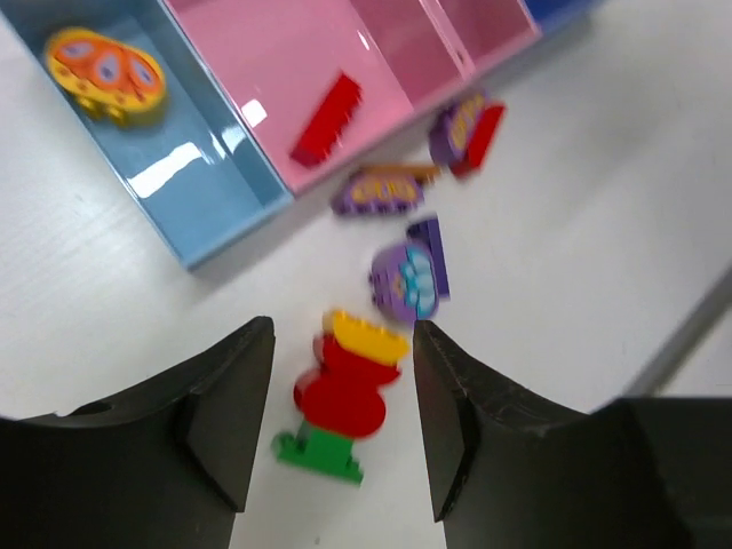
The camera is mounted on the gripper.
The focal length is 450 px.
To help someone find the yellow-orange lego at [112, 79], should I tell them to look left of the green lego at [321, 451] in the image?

yes

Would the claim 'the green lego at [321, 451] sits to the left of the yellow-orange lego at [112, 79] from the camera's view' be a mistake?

yes

